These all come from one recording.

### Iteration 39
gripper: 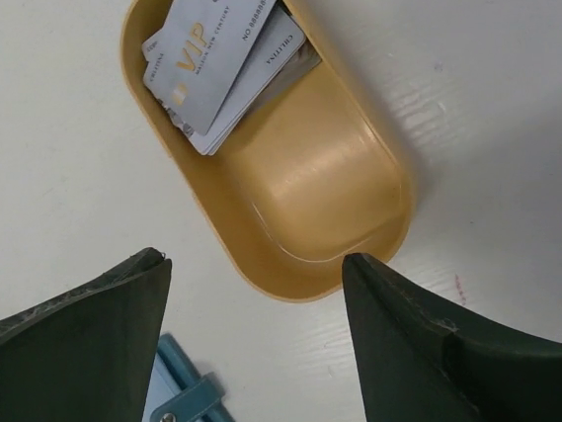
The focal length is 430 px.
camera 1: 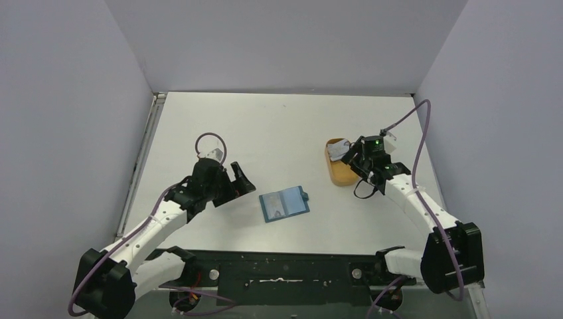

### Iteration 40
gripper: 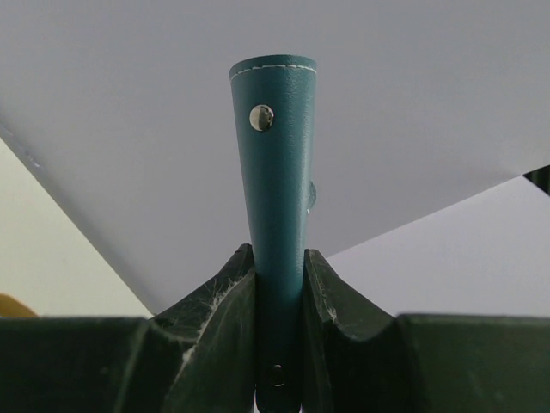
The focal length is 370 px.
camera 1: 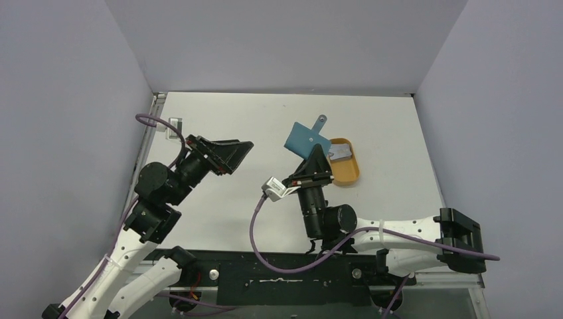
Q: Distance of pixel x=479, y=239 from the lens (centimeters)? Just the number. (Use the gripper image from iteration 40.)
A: 80.7
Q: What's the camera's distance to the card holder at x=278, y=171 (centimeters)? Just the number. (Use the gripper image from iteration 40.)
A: 10.1
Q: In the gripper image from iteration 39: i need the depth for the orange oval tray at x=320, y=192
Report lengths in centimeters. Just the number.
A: 24.7
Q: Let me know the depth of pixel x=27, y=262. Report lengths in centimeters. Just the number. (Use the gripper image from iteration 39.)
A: 36.6
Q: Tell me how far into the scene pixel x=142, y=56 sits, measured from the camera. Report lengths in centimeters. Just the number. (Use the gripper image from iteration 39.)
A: 25.1
